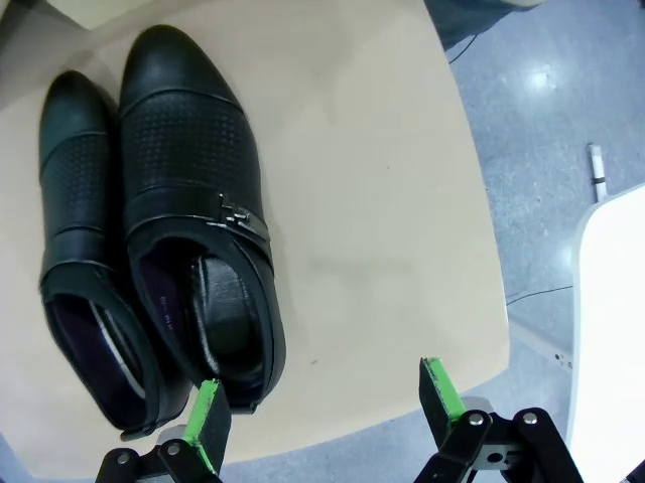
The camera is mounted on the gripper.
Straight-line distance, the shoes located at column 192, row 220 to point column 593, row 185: 1.393 m.
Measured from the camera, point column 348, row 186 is 0.260 m away.
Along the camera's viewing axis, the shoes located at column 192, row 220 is 0.191 m out.
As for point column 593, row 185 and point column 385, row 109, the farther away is point column 593, row 185.
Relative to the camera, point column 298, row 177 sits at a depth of 0.261 m.
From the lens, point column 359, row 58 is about 0.238 m away.
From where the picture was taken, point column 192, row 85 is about 0.216 m away.
